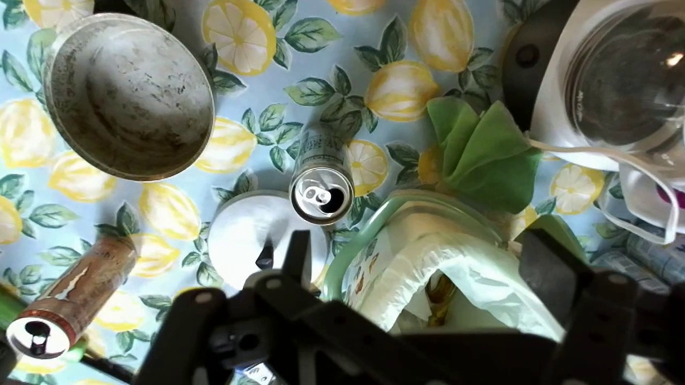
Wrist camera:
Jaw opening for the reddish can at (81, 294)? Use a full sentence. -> The reddish can at (81, 294) has a width of 5.3 centimetres.
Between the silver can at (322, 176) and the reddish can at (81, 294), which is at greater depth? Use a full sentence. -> Of the silver can at (322, 176) and the reddish can at (81, 294), the one with the larger depth is the reddish can.
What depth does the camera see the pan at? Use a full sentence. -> The picture puts the pan at a depth of 43.3 centimetres.
